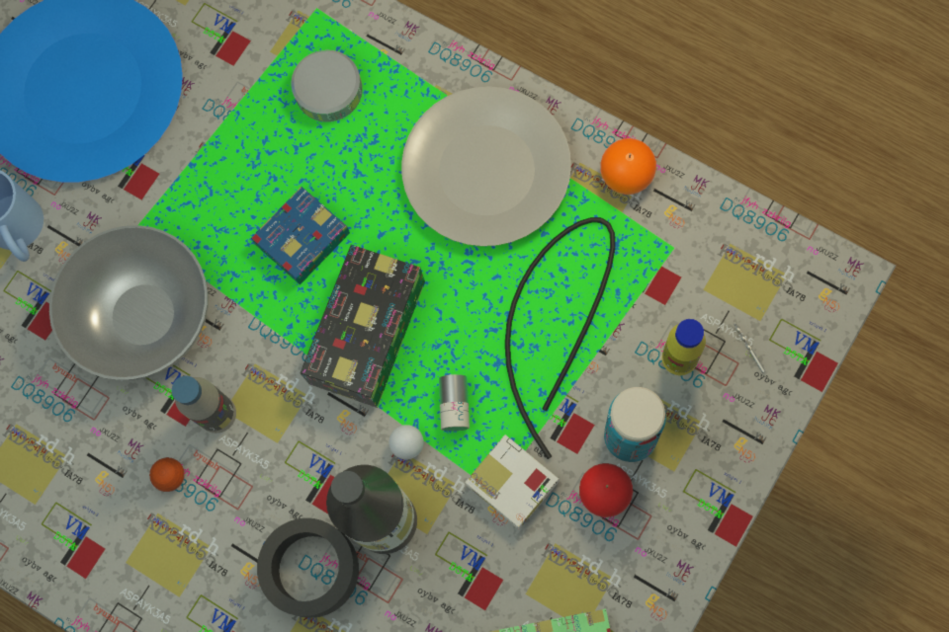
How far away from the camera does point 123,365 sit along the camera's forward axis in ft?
5.370

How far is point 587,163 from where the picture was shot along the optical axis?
1.689 m

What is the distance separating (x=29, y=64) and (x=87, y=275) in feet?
1.008

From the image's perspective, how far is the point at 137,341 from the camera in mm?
1660

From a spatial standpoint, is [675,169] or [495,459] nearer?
[495,459]

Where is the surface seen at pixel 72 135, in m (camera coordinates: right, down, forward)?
(-0.504, -0.226, 1.732)

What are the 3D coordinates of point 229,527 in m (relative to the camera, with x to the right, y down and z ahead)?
(-0.284, 0.246, 1.601)

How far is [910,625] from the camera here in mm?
2239

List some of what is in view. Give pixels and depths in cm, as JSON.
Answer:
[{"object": "plate", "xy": [85, 87], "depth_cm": 174.8}, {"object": "box", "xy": [363, 326], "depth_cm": 158.7}]

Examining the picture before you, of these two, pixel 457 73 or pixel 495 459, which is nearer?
pixel 495 459

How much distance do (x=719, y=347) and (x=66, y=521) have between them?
791 mm

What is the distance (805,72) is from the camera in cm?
249.0

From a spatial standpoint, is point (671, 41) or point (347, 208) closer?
point (347, 208)

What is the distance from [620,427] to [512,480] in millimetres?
173

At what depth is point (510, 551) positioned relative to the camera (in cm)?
157.6

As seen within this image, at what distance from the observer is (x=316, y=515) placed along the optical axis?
159.9 centimetres

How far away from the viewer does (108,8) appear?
176.5cm

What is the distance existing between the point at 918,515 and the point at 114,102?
4.715 ft
